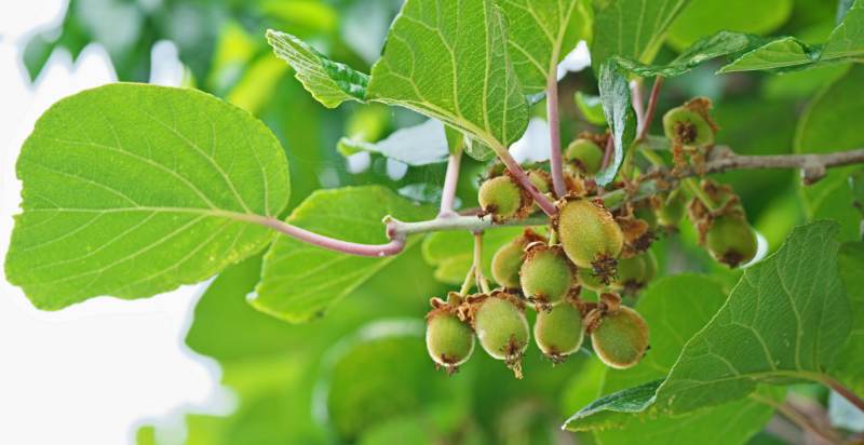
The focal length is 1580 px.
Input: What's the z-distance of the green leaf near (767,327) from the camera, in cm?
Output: It's about 59.3 cm away.
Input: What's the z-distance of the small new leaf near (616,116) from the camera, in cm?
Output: It's about 57.5 cm away.
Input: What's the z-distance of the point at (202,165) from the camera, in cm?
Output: It's about 62.1 cm away.
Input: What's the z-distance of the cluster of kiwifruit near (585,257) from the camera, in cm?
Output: It's about 55.8 cm away.
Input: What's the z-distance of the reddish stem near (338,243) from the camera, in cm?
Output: It's about 62.6 cm away.
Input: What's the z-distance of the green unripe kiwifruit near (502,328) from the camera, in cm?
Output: It's about 57.3 cm away.
